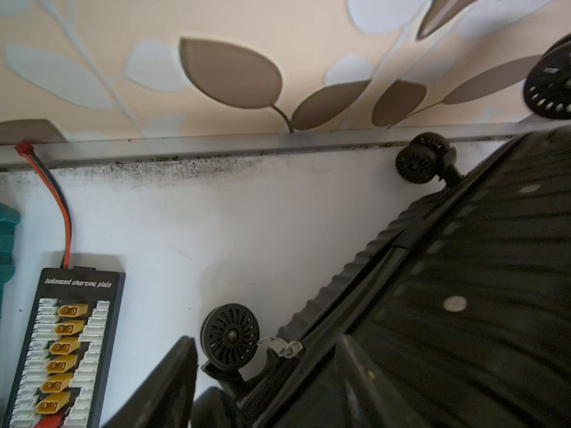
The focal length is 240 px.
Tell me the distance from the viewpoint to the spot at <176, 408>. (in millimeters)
59 millimetres
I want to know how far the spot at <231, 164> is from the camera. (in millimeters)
293 millimetres
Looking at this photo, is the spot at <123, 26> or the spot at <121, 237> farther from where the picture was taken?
the spot at <121, 237>
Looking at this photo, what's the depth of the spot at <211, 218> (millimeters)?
273 millimetres
